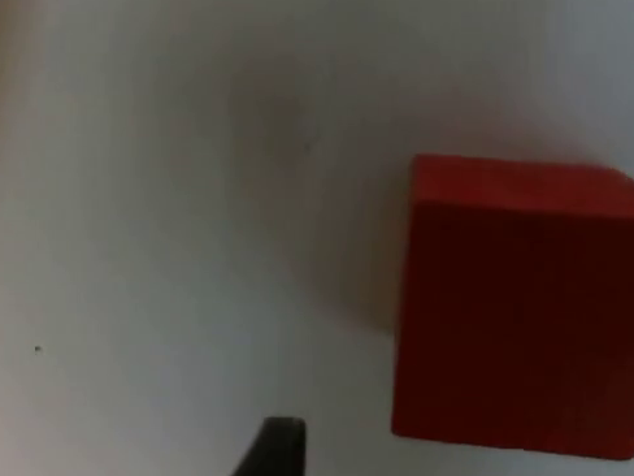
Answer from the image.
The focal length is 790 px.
the cube at (533, 307) depth: 15.2 cm
camera range to the spot at (135, 89): 20.5 cm
front-most of the spot at (429, 429), the spot at (211, 182): The spot at (429, 429)
depth to the spot at (337, 272): 20.8 cm
viewer distance to the spot at (307, 86): 19.9 cm
measured depth of the spot at (619, 156): 19.3 cm
sensor-to-spot at (59, 72) distance: 20.6 cm
